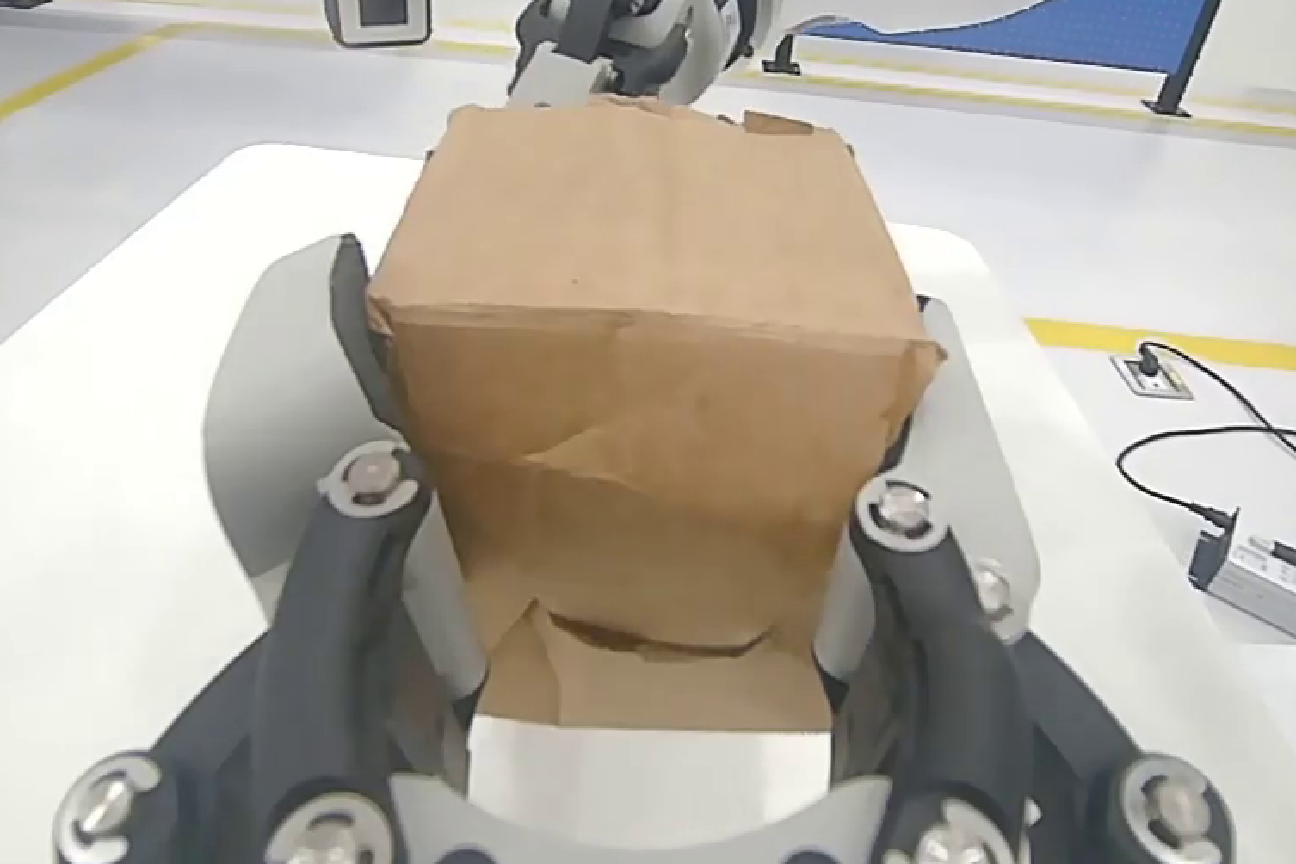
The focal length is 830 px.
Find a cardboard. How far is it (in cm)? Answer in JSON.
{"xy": [656, 333], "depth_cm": 9.5}
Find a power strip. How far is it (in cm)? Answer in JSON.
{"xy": [1269, 579], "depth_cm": 106.6}
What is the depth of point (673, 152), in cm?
12.1
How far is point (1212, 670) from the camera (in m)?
0.337
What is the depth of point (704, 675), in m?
0.123
